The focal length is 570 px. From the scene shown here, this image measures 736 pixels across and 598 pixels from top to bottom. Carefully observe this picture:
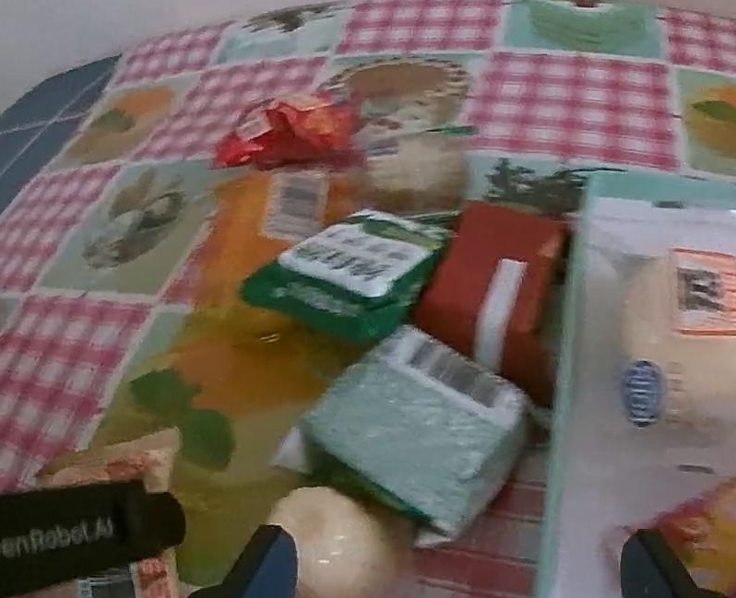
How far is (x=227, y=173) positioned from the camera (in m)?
0.337

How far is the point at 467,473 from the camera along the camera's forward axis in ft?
0.501

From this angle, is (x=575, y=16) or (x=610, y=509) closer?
(x=610, y=509)

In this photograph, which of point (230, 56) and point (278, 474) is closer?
point (278, 474)

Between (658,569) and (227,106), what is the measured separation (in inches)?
16.12

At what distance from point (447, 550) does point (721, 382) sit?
0.098 metres

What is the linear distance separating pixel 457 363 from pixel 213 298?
0.103m

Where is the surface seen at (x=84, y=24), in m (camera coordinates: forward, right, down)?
(0.598, -0.368, -0.357)

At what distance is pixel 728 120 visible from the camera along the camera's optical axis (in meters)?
0.278

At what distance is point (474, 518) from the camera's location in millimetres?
166

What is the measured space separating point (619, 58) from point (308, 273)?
0.927 ft

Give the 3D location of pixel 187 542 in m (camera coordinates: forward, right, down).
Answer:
(0.184, -0.067, 0.084)

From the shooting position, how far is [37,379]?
263 millimetres

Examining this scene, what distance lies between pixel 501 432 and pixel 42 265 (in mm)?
316

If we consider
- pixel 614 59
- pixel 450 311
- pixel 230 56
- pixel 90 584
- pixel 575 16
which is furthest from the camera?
pixel 230 56

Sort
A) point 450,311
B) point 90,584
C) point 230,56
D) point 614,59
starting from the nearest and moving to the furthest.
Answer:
point 90,584, point 450,311, point 614,59, point 230,56

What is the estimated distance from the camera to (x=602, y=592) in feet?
0.452

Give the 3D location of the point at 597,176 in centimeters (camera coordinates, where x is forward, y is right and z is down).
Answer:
(21.4, 9.1, -5.2)

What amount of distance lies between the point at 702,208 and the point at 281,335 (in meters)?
0.170

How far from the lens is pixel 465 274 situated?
201 millimetres

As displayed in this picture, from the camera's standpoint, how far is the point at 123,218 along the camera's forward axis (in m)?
0.338

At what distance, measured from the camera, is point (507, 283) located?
0.195 meters

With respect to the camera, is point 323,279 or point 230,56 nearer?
point 323,279
